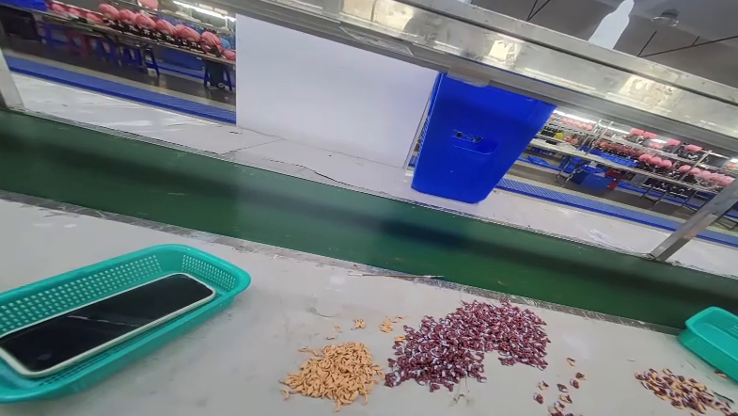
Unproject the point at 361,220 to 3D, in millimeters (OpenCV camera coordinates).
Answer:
(-12, 40, 730)

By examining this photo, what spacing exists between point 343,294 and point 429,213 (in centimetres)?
45.8

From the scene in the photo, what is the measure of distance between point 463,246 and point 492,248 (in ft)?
0.31

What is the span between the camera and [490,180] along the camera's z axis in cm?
95.4

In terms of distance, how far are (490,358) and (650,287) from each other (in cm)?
67.1

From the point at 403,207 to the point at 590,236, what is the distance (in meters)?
0.70

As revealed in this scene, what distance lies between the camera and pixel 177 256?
1.529 feet

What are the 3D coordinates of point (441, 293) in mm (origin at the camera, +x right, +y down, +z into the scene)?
(129, 200, 503)

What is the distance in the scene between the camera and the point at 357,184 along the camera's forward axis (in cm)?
95.8

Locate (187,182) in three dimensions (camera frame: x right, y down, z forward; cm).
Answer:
(-42.5, -7.8, 83.0)

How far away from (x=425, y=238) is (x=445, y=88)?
20.41 inches

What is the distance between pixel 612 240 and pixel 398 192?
0.81 meters

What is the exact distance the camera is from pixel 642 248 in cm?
91.5

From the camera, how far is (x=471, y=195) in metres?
1.00

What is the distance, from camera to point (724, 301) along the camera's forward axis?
67.5 cm

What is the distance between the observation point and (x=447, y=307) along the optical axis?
1.541 feet

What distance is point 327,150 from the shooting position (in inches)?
50.42

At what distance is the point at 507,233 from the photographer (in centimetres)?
82.4
